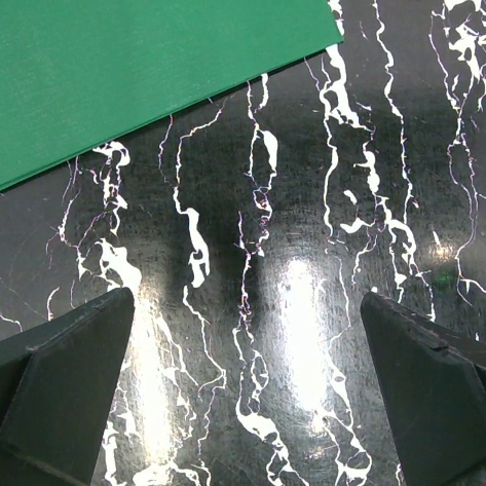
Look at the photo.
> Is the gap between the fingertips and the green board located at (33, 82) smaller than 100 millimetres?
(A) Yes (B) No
B
